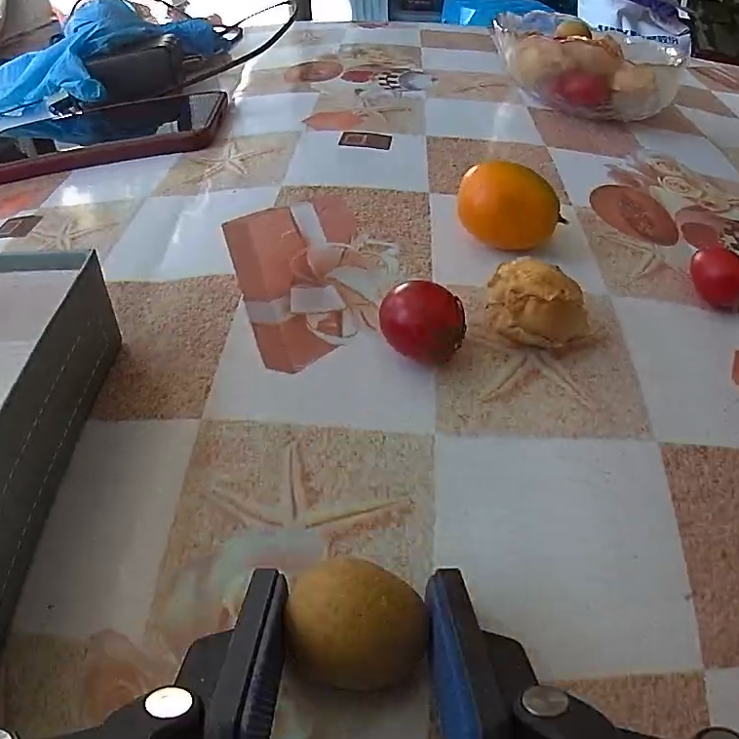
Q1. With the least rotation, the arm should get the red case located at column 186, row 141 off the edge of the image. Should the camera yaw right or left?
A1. right

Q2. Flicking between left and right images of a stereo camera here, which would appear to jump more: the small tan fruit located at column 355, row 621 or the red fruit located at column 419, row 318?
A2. the small tan fruit

